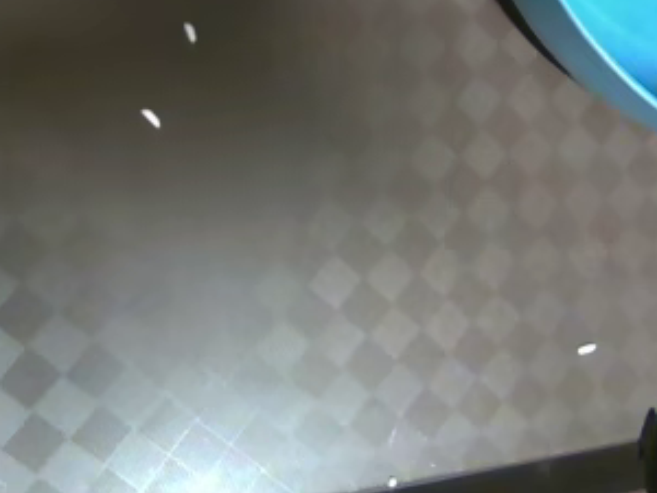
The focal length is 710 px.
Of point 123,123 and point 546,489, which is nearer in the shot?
point 123,123

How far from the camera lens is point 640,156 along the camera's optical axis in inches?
9.66

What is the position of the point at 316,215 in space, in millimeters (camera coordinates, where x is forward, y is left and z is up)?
(214, 4, 10)

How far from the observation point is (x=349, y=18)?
0.702 feet

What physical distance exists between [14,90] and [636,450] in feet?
0.746

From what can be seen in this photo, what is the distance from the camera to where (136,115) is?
0.198m

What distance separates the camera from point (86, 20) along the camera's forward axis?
0.633ft

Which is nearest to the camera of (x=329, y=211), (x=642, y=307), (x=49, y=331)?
(x=49, y=331)

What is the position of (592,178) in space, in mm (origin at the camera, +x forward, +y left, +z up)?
(240, -89, 23)

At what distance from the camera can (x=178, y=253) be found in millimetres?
204

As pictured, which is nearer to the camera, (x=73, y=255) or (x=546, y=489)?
(x=73, y=255)

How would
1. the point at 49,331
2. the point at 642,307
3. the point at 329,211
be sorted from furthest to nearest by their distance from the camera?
the point at 642,307, the point at 329,211, the point at 49,331

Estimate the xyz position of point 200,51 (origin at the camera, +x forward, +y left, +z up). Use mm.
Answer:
(202, 37, 57)

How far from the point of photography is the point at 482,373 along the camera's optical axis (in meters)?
0.233

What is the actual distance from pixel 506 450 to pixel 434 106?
11.3 cm

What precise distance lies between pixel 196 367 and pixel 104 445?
33 millimetres

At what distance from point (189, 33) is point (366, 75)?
0.055m

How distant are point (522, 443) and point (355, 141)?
112 millimetres

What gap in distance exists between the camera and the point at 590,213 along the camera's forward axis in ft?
0.790

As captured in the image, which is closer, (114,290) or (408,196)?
(114,290)

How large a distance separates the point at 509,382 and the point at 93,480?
5.12 inches

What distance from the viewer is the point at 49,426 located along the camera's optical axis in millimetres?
197

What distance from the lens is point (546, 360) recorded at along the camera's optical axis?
0.239m
